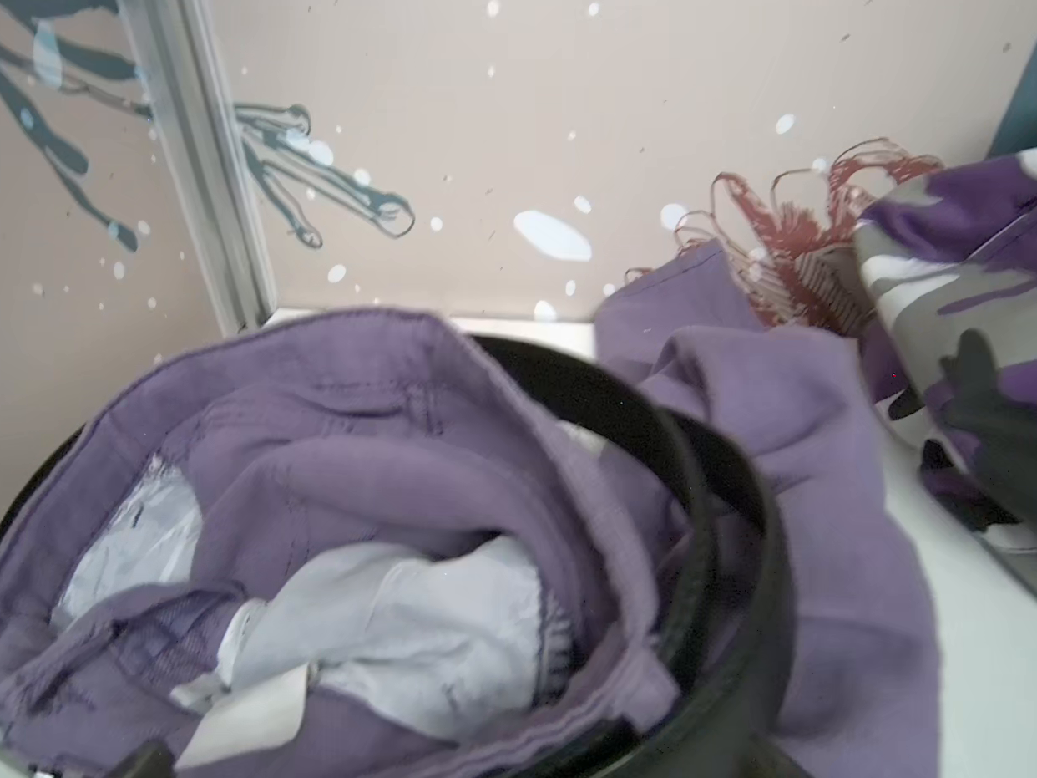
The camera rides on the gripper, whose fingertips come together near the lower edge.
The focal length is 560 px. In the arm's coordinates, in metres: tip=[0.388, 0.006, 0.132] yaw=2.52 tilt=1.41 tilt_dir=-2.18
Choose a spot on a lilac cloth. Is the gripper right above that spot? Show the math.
Lilac cloth: at (775, 385)
Where the gripper would land: below the image
Error right in the image ≈ 0.140 m
Error up in the image ≈ 0.165 m
Image right, in the arm's axes = (cos(yaw), sin(yaw)) = (cos(2.52), sin(2.52)) = (-0.813, 0.582)
Image up, in the arm's axes = (-sin(yaw), cos(yaw)) = (-0.582, -0.813)
Move = error right · image right + error up · image up = 0.140 · (-0.813, 0.582) + 0.165 · (-0.582, -0.813) = (-0.210, -0.053) m
New position = tip + move = (0.388, 0.006) + (-0.210, -0.053) = (0.178, -0.047) m
Length of the move = √((-0.210)² + (-0.053)²) = 0.217 m
Lined up (within 0.02 m)? 0.217 ≥ 0.02, so no
